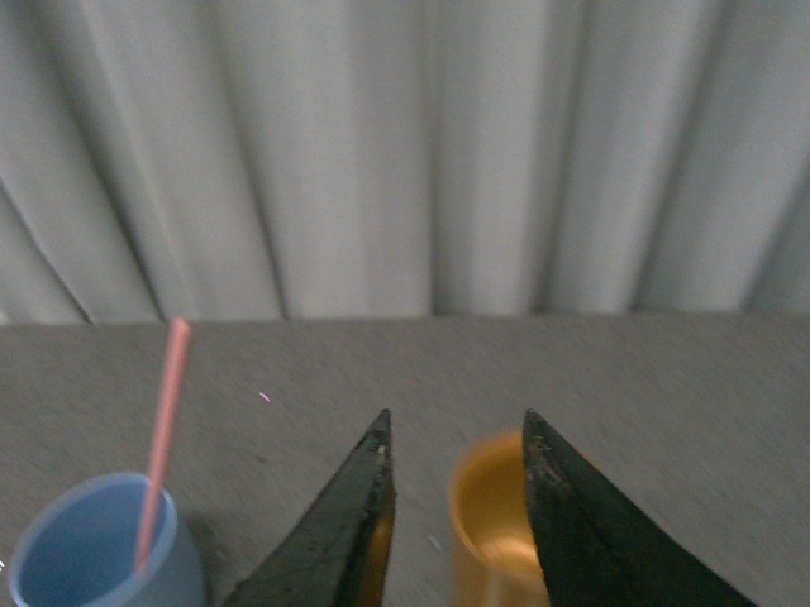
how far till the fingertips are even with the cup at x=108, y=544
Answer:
10.9 cm
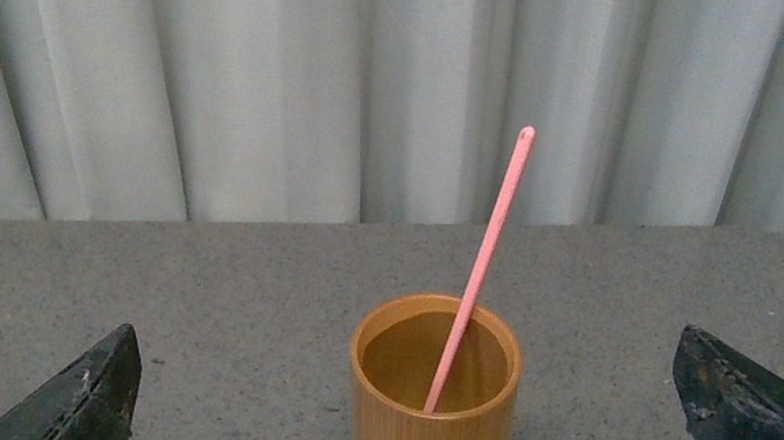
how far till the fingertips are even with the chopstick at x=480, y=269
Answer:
17.9 cm
